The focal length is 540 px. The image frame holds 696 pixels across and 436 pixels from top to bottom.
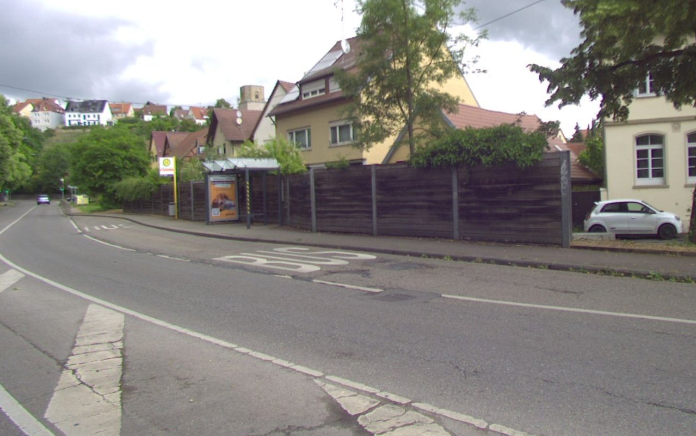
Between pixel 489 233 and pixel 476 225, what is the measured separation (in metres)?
0.43

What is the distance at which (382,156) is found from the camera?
31.9 metres

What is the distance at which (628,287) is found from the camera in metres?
7.71

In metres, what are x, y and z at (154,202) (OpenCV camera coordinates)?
(-13.22, -1.07, 38.67)

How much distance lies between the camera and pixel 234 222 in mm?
26173

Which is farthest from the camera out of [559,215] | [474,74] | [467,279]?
[474,74]

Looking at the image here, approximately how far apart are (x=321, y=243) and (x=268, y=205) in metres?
9.38

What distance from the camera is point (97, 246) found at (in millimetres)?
19878

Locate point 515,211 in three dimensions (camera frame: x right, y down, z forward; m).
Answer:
(3.93, -0.14, 12.45)

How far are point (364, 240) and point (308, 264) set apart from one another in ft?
11.1

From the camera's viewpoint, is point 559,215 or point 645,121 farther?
point 645,121

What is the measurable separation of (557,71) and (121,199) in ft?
131

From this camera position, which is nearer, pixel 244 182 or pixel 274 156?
pixel 274 156

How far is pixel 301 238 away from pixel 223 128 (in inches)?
1648

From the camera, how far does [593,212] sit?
2074 cm

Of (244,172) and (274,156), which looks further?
(274,156)

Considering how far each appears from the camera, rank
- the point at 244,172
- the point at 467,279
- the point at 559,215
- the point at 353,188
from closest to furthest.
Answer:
1. the point at 467,279
2. the point at 559,215
3. the point at 353,188
4. the point at 244,172

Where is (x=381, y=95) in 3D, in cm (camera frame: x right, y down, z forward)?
(97, -341, 1539)

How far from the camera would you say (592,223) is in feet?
67.7

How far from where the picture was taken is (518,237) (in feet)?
40.6

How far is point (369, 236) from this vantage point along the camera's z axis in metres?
16.2

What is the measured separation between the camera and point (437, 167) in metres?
14.0

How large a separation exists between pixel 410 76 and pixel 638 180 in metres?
13.0
